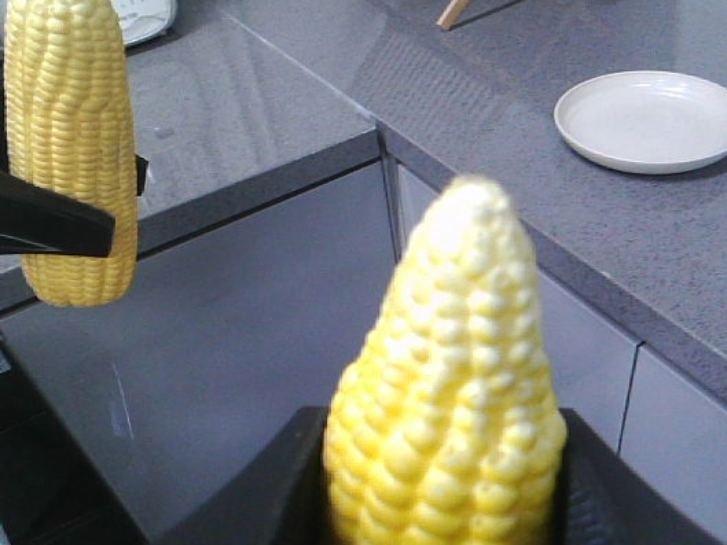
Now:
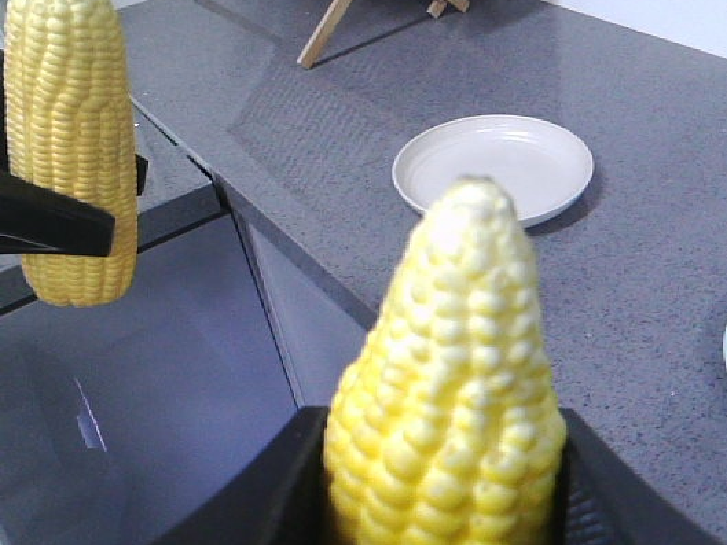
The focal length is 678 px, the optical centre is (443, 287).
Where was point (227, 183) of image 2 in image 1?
[390, 128]
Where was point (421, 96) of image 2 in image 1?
[561, 57]
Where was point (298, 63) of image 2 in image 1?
[438, 25]
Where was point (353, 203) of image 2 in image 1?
[514, 148]
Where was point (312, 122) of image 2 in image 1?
[460, 78]
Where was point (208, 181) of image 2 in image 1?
[372, 127]
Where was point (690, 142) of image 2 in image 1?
out of view
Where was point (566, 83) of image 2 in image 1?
[703, 47]
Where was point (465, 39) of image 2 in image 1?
[595, 6]
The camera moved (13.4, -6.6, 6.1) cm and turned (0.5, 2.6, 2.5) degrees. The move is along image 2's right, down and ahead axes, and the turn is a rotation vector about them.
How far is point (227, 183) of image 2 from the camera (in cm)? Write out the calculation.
In image 1: (390, 128)
Lens distortion: small
Corrected for the turn = (390, 128) rotated by (-0.5, -2.6, -2.5) degrees = (352, 137)
Parallax in x = 352 - 227 = 125 px
Pixels from centre = 352 - 443 = -91 px
Depth = (focal length × move right - pixels from centre × move ahead) / parallax = (678 × 13.4 - (-91) × 6.1) / 125 = (9085.2 - (-555.1)) / 125 = 9640.3 / 125 = 77.1 cm
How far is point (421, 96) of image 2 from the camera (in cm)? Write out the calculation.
In image 1: (561, 57)
Lens distortion: small
Corrected for the turn = (561, 57) rotated by (-0.5, -2.6, -2.5) degrees = (519, 61)
Parallax in x = 519 - 421 = 98 px
Pixels from centre = 519 - 443 = 76 px
Depth = (focal length × move right - pixels from centre × move ahead) / parallax = (678 × 13.4 - 76 × 6.1) / 98 = (9085.2 - 463.6) / 98 = 8621.6 / 98 = 88.0 cm
